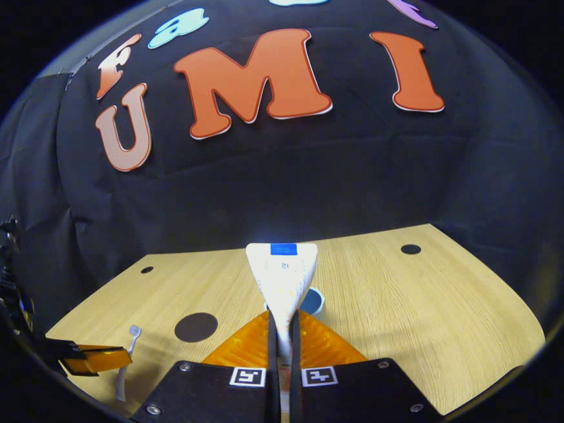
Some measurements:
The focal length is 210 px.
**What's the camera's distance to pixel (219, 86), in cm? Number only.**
40.8

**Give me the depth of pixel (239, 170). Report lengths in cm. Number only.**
51.6

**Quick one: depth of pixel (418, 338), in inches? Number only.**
7.5

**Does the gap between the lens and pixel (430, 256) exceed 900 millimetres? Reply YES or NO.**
NO

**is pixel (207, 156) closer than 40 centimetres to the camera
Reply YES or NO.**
NO

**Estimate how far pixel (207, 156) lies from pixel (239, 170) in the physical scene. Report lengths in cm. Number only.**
9.9

